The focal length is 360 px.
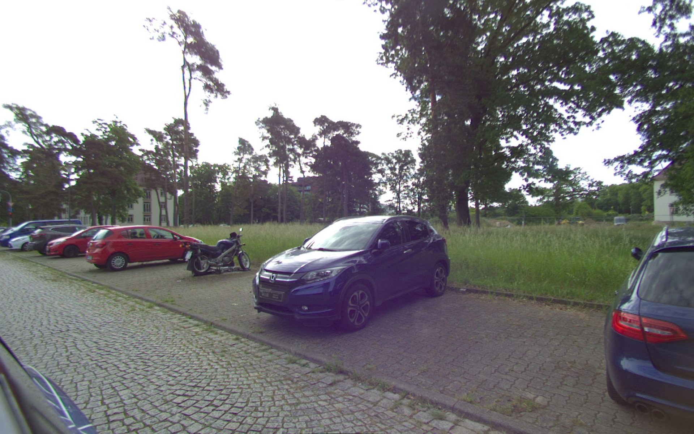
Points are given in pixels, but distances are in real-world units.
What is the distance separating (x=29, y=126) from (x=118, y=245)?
59.6 m

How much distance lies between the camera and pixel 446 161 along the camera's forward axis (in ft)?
77.3

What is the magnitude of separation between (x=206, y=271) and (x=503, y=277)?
774 centimetres

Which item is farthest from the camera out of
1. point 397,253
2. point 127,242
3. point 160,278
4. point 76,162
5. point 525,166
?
point 76,162

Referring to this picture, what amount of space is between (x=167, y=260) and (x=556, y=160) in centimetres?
2617

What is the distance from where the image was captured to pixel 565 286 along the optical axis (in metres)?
6.90

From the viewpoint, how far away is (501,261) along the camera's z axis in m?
8.16

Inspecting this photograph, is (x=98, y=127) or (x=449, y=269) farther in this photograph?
(x=98, y=127)

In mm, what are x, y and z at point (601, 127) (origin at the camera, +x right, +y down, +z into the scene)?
(13541, -4444, 18776)

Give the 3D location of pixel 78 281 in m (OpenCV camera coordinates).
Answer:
(-7.80, 1.89, 10.70)

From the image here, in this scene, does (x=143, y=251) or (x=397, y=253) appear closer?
(x=397, y=253)

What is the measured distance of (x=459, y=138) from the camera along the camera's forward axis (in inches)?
973

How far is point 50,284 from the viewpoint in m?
9.57

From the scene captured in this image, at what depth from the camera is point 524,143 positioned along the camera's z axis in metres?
27.4

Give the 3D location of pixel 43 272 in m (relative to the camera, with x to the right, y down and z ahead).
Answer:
(-10.59, 1.96, 12.82)

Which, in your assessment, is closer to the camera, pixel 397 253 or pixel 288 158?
pixel 397 253

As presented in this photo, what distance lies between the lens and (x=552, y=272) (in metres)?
7.19

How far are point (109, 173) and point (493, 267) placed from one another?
54.0 meters

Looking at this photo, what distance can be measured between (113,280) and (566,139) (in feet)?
103

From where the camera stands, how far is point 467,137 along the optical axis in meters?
23.0

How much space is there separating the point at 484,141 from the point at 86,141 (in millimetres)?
60260

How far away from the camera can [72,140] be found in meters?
46.3

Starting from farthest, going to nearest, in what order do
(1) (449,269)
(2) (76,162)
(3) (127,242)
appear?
(2) (76,162), (3) (127,242), (1) (449,269)
